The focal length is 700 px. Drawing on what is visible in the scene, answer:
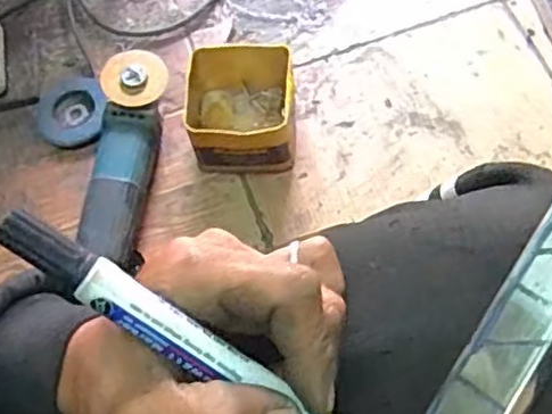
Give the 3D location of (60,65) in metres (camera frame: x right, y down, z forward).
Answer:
(-0.276, -0.182, 0.908)

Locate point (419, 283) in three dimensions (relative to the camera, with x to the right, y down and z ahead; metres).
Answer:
(0.057, 0.031, 0.278)

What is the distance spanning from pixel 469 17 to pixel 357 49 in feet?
0.505

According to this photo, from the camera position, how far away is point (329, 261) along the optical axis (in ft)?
0.952

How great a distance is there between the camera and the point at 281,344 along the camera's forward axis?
0.227 m

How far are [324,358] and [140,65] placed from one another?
24.66 inches

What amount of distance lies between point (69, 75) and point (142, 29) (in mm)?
114

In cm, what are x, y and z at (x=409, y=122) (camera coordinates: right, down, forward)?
(16.0, -10.2, 84.1)

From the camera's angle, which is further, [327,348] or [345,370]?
[345,370]

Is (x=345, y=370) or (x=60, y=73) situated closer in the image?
(x=345, y=370)

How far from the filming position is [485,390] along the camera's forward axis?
244 millimetres

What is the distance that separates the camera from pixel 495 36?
89.1 centimetres

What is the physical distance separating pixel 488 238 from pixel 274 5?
744 mm

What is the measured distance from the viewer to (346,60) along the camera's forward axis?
2.924 feet

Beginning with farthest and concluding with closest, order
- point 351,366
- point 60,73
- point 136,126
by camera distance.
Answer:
point 60,73 > point 136,126 > point 351,366

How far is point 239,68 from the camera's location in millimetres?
826

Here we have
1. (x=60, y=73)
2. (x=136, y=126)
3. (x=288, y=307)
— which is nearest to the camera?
(x=288, y=307)

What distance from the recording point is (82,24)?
935 mm

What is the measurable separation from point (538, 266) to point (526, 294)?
11mm

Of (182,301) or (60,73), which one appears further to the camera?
(60,73)

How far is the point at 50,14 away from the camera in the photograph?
934mm

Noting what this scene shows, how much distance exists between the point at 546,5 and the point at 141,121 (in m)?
0.543

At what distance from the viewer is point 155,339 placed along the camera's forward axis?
0.738 feet
